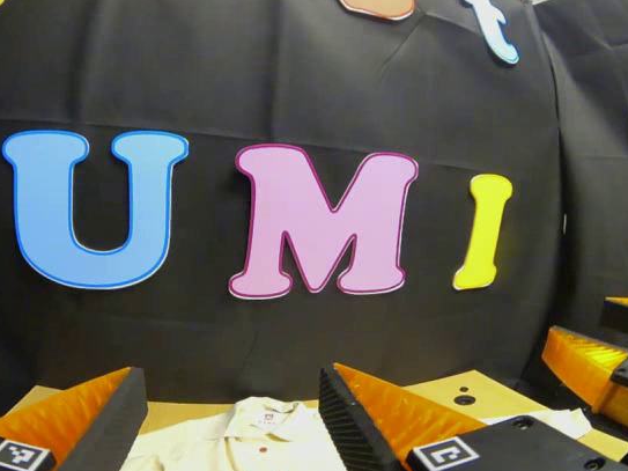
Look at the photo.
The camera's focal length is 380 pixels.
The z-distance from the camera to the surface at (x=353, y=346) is 0.746 m.
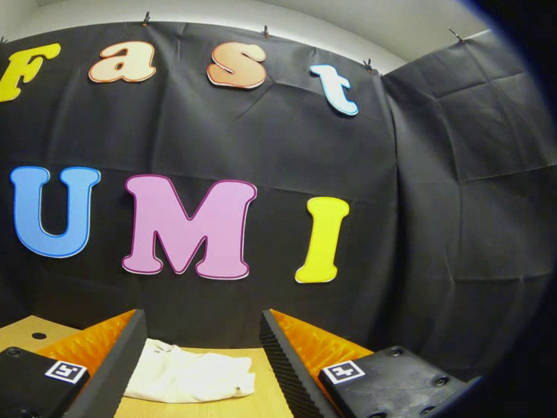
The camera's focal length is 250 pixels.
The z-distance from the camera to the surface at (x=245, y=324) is 0.694 m.
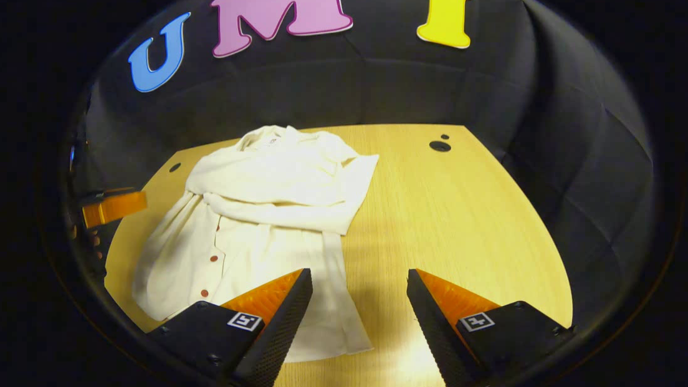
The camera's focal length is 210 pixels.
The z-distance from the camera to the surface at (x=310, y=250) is 0.266 m.
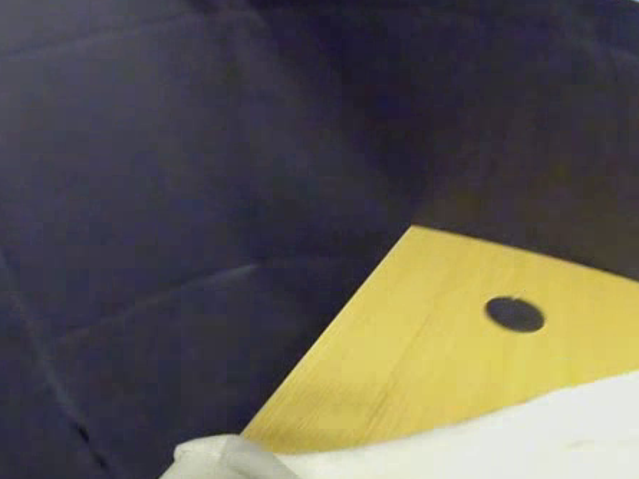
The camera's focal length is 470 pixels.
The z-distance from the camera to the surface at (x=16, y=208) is 0.379 m.
